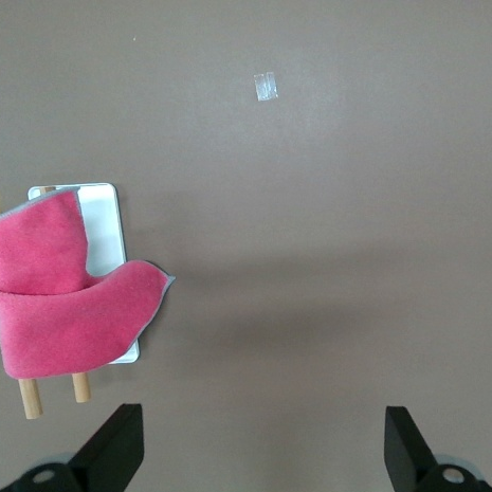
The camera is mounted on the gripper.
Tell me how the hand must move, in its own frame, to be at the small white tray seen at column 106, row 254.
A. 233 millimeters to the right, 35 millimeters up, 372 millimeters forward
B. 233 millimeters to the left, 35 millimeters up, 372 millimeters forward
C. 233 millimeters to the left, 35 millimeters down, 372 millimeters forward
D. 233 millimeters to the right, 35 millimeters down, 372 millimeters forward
B
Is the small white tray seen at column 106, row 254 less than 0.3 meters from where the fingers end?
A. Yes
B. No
B
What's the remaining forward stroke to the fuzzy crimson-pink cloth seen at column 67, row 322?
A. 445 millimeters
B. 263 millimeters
B
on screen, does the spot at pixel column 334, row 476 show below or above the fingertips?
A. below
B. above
A
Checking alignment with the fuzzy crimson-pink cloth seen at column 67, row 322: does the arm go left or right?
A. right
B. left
B
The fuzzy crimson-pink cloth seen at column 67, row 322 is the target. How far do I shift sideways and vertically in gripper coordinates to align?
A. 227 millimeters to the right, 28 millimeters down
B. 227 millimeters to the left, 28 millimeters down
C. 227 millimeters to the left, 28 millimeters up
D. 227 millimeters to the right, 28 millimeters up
B
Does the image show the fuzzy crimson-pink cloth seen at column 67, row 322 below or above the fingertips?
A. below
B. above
B
